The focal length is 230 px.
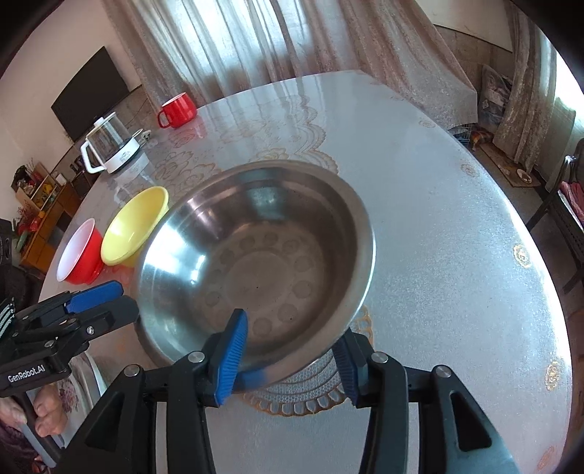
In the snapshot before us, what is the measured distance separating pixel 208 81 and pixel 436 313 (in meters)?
1.828

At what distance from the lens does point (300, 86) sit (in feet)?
1.457

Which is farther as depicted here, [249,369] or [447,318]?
[447,318]

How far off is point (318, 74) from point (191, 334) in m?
0.698

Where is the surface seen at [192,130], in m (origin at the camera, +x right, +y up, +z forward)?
(-0.228, 0.301, 0.447)

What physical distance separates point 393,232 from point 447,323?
0.087 m

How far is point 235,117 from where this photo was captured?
41.0 cm

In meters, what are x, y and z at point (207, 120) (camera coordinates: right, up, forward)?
(-0.196, 0.334, 0.457)

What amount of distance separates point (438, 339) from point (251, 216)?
17.3cm

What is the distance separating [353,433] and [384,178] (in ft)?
0.746

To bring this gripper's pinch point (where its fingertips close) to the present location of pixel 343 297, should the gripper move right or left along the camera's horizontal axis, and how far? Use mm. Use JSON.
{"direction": "right", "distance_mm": 24}

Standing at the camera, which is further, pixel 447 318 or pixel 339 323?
pixel 447 318

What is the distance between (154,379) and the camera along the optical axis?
65 millimetres

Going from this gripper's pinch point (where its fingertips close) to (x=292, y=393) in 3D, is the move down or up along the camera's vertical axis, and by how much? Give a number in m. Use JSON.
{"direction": "down", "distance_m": 0.054}

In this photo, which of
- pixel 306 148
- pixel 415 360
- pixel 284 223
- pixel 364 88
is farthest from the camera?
pixel 364 88

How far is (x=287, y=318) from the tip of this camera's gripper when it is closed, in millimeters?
18

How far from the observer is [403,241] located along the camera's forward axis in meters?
0.166

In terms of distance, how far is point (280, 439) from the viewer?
10.8cm

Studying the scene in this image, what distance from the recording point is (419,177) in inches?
7.88

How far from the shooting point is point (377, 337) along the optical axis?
13.2cm

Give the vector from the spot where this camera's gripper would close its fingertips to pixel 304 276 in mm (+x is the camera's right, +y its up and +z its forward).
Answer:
(12, 21, 26)

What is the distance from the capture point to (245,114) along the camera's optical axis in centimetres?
40.3

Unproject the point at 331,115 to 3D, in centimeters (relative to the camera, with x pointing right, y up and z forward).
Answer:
(7.4, 23.0, 31.4)

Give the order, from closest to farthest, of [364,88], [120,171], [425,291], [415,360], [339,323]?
[339,323] < [415,360] < [425,291] < [364,88] < [120,171]

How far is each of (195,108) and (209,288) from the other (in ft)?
1.902

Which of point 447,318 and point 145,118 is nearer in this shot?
point 447,318

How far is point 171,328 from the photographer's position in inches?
5.27
